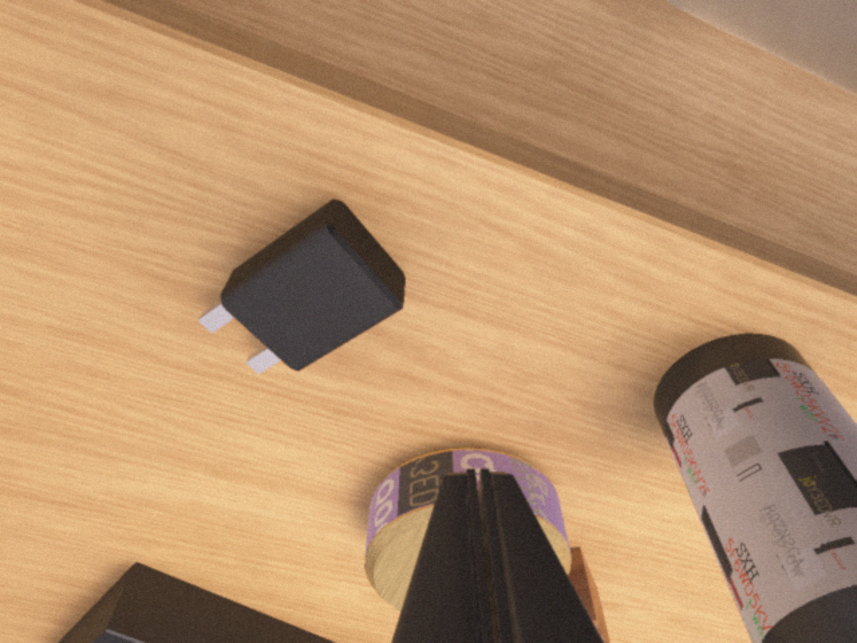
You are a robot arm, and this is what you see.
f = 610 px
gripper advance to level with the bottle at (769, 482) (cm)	4.3
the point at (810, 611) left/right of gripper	right
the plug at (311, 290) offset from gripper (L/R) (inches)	1.7 to the left
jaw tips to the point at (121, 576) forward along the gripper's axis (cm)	11.2
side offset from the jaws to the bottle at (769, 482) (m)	0.090 to the right
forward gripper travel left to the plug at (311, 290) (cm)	8.6
